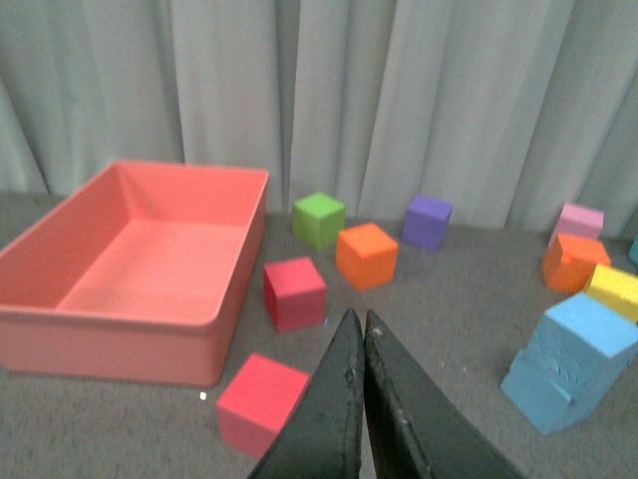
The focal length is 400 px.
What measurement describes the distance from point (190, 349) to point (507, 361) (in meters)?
0.35

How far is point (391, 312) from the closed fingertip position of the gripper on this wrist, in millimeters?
430

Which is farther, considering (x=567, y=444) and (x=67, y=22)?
(x=67, y=22)

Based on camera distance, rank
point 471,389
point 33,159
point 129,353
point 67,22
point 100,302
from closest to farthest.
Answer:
point 129,353
point 471,389
point 100,302
point 67,22
point 33,159

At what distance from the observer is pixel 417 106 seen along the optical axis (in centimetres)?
60.7

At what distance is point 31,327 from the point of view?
0.36 meters

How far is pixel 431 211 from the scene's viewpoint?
623 millimetres

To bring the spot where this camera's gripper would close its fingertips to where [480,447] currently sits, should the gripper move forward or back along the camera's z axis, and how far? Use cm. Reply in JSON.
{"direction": "back", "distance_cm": 4.2}

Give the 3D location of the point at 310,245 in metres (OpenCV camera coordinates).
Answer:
(-0.013, 0.001, 0.637)

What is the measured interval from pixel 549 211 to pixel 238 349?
581 mm

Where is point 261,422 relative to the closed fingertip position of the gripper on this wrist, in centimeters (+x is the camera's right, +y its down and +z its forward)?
(-5.5, 12.2, 21.3)

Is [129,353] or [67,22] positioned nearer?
[129,353]

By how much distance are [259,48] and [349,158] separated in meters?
0.22

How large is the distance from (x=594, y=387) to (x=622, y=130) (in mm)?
480

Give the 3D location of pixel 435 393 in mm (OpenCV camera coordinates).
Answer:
(21, 26, 70)

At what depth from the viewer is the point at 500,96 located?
0.59 m

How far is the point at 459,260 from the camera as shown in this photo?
626 millimetres

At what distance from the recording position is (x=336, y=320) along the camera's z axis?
1.637 feet

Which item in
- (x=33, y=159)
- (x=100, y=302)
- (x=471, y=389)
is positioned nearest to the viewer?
(x=471, y=389)

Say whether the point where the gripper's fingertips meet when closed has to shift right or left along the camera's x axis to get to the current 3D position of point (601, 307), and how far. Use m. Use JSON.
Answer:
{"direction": "right", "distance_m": 0.246}

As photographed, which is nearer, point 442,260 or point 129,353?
point 129,353

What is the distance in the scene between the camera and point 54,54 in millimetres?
621

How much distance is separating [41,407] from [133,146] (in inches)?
17.23

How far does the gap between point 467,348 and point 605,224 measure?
446 millimetres

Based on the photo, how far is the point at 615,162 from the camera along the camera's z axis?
2.142 feet

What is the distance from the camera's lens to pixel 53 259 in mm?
477

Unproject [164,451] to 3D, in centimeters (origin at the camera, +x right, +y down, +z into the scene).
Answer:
(-13.5, 18.1, 34.8)
